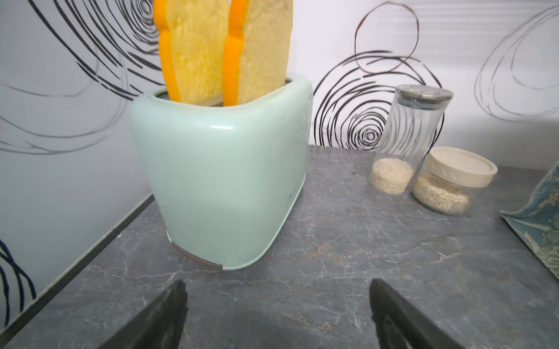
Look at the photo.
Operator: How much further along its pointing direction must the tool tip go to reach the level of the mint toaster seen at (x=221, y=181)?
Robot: 6.7 centimetres.
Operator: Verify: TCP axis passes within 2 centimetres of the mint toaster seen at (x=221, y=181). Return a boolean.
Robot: False
